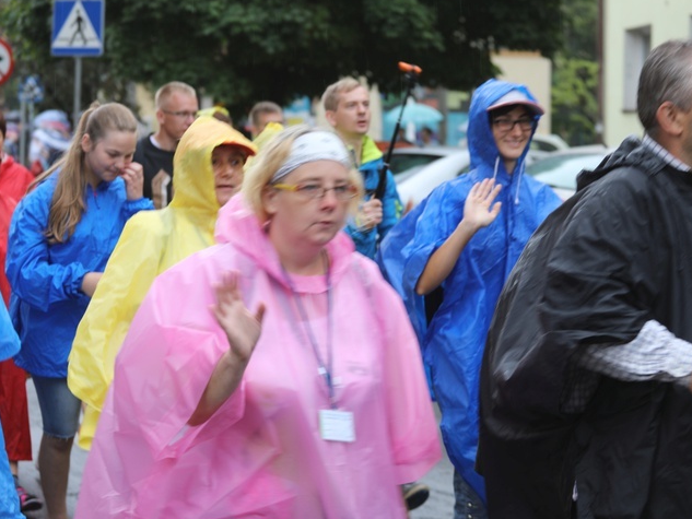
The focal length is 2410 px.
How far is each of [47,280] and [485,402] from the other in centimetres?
418

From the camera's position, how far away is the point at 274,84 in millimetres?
36204

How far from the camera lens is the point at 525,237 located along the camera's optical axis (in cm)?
895

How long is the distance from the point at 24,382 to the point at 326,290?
626 centimetres

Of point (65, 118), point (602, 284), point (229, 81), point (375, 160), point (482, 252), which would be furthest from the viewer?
point (65, 118)

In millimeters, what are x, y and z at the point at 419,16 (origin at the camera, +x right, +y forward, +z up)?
(1022, 33688, 3386)

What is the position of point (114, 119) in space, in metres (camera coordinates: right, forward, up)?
(-0.97, 10.09, 0.58)

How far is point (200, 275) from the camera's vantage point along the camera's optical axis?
19.5 feet

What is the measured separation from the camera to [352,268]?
625 centimetres

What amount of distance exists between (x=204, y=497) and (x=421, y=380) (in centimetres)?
72

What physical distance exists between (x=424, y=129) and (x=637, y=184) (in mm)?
49508

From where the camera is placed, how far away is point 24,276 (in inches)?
386

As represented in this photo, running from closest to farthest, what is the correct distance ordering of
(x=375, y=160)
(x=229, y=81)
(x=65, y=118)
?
1. (x=375, y=160)
2. (x=229, y=81)
3. (x=65, y=118)

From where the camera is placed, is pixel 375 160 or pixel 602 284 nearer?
pixel 602 284

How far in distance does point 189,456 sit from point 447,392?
2.96 metres

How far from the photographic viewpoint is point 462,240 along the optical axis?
28.0 feet

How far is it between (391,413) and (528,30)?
30.0 meters

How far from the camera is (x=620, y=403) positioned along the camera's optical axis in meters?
5.38

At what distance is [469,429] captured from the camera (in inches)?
338

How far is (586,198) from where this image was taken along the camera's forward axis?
547 centimetres

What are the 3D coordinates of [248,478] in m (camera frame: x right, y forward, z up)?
(-0.23, 5.79, -0.52)

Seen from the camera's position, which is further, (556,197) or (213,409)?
(556,197)

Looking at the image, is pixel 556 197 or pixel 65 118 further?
pixel 65 118
